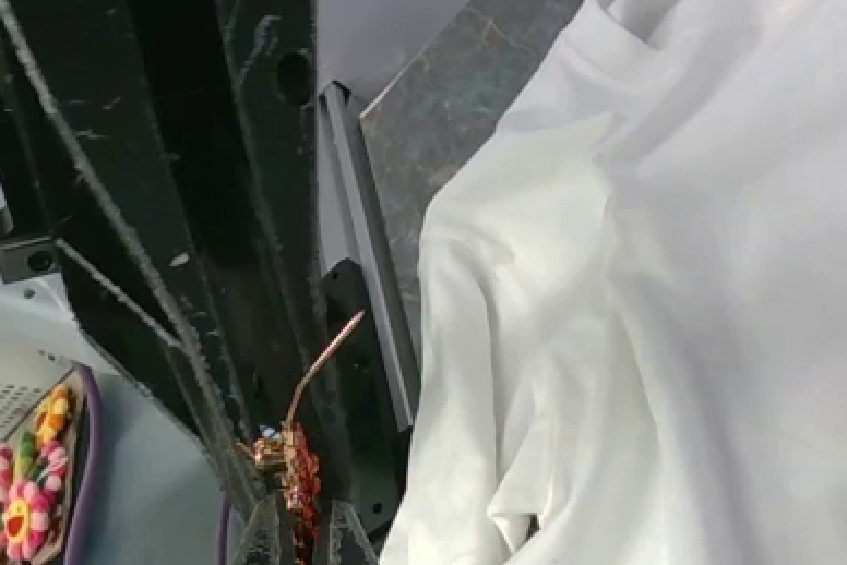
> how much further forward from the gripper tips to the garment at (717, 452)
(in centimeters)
10.0 cm
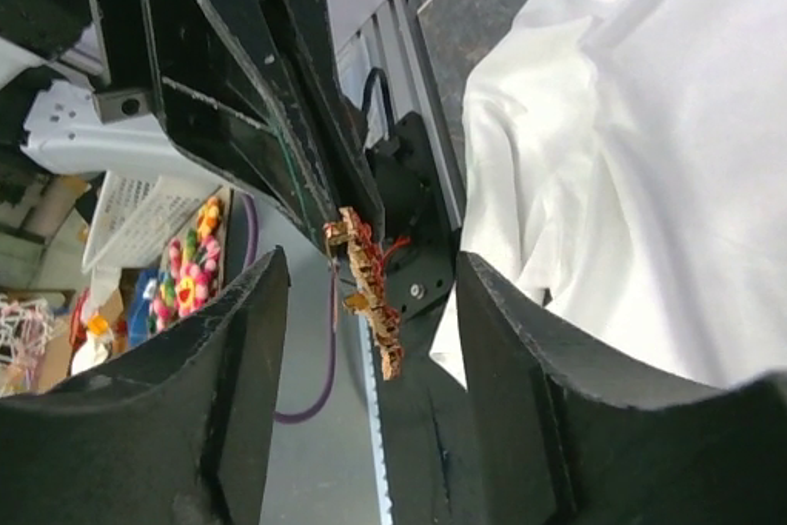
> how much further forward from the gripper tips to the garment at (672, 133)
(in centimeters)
16.6 cm
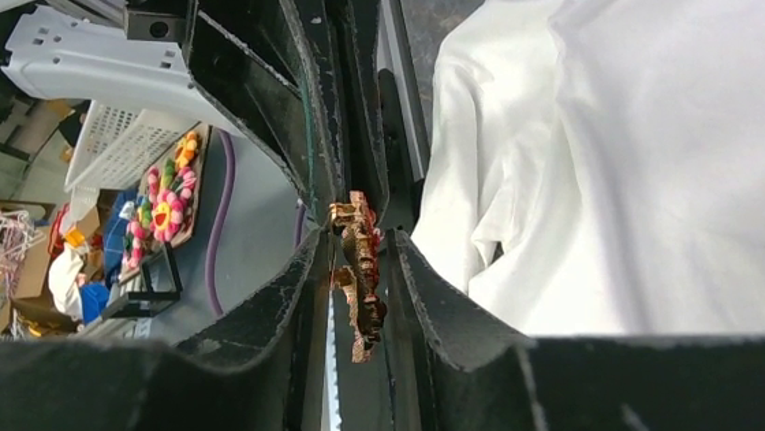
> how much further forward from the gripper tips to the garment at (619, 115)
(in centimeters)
16.5 cm
